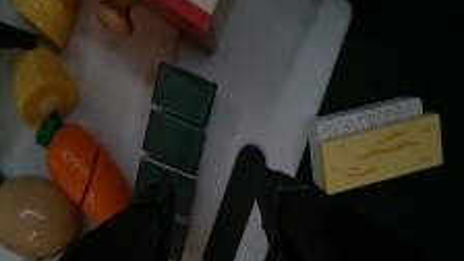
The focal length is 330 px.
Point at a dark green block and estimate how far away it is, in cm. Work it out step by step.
Pixel: (185, 94)
Opposite edges: (157, 83), (210, 106)
Apparent size = √((210 − 157)² + (106 − 83)²) = 58 px
Real size ≈ 3.5 cm
Distance from the camera = focal length × real size / apparent size = 330 × 3.5 / 58 = 19.9 cm
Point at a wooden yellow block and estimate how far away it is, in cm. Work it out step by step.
Pixel: (413, 143)
Opposite edges: (320, 169), (440, 137)
Apparent size = √((440 − 320)² + (169 − 137)²) = 124 px
Real size ≈ 7.9 cm
Distance from the camera = focal length × real size / apparent size = 330 × 7.9 / 124 = 21.0 cm
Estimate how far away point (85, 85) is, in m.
0.244
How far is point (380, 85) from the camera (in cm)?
23.5
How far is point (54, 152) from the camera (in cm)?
21.5
